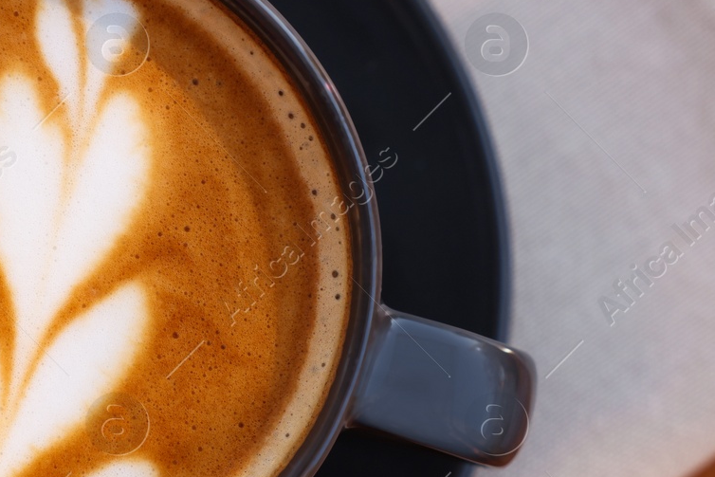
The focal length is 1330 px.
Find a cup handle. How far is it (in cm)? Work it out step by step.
Position in the image: (444, 389)
Edges: (368, 360), (527, 421)
Size in pixels = √((527 − 368)² + (421 − 360)²) = 170 px
Physical size ≈ 2.1 cm
Depth = focal length × physical size ÷ size in pixels = 1330 × 2.1 ÷ 170 = 16.4 cm
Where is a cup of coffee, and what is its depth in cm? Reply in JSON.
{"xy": [18, 263], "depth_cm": 17.4}
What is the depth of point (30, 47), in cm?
17.4
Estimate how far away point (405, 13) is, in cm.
18.3
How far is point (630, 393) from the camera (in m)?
0.203
